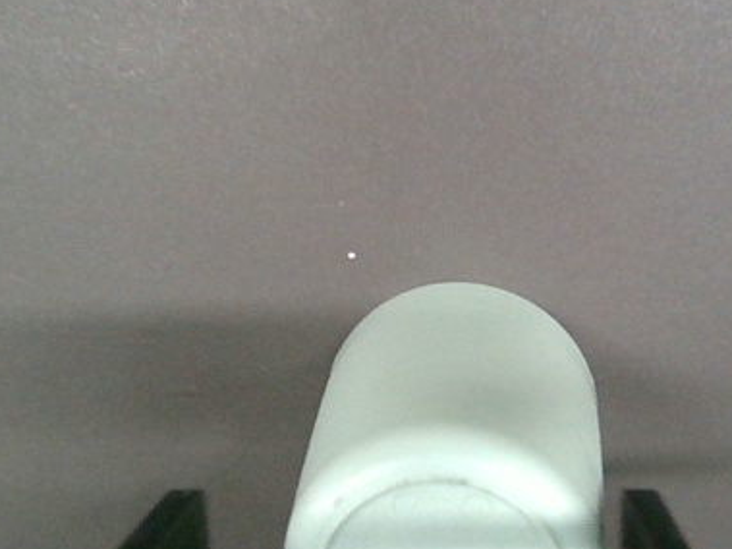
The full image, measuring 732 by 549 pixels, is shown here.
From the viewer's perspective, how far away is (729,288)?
191mm

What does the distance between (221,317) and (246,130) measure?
52 millimetres

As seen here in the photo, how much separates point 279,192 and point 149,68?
0.048 m

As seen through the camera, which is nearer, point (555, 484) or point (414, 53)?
point (555, 484)

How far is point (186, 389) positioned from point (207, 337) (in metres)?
0.017

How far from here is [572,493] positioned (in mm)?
117

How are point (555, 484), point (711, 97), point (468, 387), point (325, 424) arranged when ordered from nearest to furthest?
point (555, 484), point (468, 387), point (325, 424), point (711, 97)

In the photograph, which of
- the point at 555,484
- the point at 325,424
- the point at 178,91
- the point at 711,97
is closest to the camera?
the point at 555,484

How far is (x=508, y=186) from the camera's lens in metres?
0.196

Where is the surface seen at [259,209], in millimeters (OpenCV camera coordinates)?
(-28, -18, 208)

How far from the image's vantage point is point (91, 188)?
0.702 ft

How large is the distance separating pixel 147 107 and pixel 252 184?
1.38 inches

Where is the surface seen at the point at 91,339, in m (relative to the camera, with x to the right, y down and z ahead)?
(-0.077, 0.018, 0.221)

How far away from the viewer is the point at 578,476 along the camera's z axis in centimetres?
12.2

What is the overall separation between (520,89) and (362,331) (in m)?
0.076

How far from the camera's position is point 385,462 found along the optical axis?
0.393 ft

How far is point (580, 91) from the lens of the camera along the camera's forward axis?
189mm

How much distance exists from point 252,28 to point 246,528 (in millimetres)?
141

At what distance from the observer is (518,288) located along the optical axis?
0.200 metres

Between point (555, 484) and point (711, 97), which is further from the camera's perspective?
point (711, 97)

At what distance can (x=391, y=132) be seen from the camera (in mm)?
199

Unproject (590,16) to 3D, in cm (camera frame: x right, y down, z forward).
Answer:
(5.8, -6.7, 18.6)
